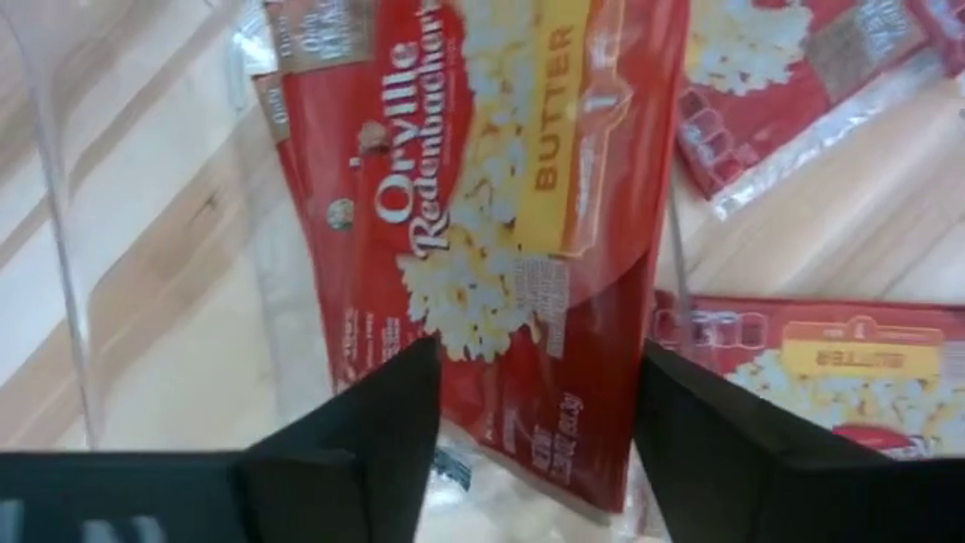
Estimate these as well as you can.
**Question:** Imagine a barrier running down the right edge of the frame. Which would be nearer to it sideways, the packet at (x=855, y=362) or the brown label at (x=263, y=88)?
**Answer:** the packet

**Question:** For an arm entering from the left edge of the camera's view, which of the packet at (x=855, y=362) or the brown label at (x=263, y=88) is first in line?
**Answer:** the brown label

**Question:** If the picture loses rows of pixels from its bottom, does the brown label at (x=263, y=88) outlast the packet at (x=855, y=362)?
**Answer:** yes

